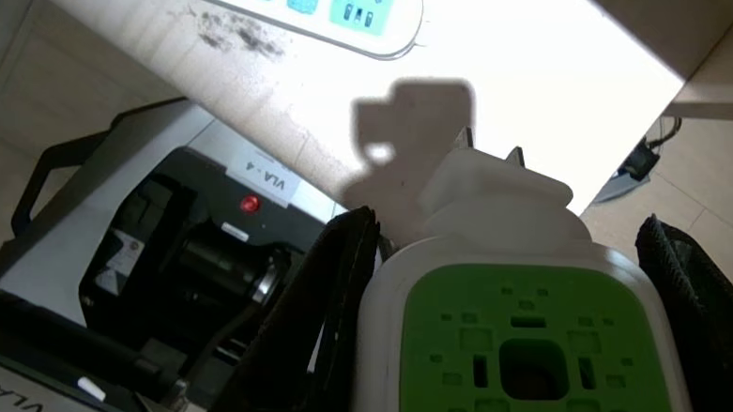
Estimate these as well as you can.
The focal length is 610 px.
Query: Range to point (504,239) (cm)? A rough figure will do. Spell it out.
Result: ten centimetres
Query: Which of point (168,116) and point (590,276) is at the greater distance from the camera?
Result: point (168,116)
Query: Check whether the distance from the camera to point (131,187) exceeds 200 centimetres. True or false?
Result: false
